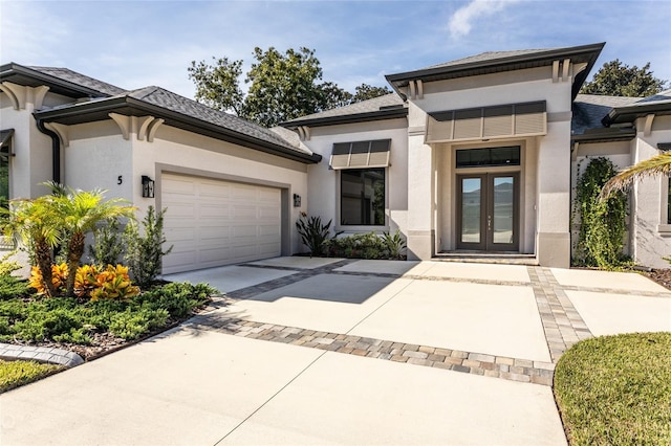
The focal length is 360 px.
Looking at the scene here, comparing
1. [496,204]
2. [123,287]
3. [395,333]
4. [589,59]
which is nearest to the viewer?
[395,333]

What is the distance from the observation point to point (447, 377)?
338 centimetres

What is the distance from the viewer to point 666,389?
9.81 ft

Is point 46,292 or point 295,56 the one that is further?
point 295,56

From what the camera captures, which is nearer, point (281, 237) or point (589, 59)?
point (589, 59)

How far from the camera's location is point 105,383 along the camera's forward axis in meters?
3.30

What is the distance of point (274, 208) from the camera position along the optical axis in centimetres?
1255

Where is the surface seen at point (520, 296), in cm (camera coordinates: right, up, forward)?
(339, -136, 661)

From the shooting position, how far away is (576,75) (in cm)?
1012

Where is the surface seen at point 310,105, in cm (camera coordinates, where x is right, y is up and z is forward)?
(-176, 845, 2581)

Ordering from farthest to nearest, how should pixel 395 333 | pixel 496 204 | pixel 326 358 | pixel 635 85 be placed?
pixel 635 85 → pixel 496 204 → pixel 395 333 → pixel 326 358

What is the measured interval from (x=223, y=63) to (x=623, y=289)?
1059 inches

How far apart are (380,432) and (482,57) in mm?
12719

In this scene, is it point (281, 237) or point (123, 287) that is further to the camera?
point (281, 237)

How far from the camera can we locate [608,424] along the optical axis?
8.46ft

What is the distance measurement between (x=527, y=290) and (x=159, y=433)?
6.83m

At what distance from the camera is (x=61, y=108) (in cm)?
788

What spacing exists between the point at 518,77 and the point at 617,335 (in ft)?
27.1

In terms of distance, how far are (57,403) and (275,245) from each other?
9.71 metres

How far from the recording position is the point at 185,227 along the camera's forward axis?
909cm

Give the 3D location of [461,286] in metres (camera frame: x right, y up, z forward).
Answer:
(2.64, -1.33, 7.53)

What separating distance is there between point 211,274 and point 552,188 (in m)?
9.43

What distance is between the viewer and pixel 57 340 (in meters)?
4.22
